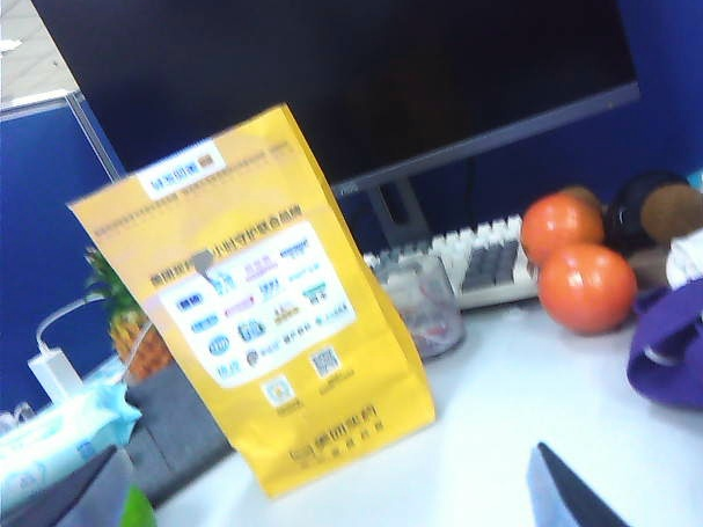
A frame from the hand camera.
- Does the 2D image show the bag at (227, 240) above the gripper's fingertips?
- Yes.
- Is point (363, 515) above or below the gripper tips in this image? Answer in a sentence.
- In the image, point (363, 515) is below the gripper tips.
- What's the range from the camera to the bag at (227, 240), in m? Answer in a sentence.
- The camera is 0.365 meters from the bag at (227, 240).
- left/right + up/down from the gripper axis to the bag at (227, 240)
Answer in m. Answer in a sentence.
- To line the gripper up with the bag at (227, 240) in its own frame, it should move 0.100 meters to the left and 0.105 meters down.
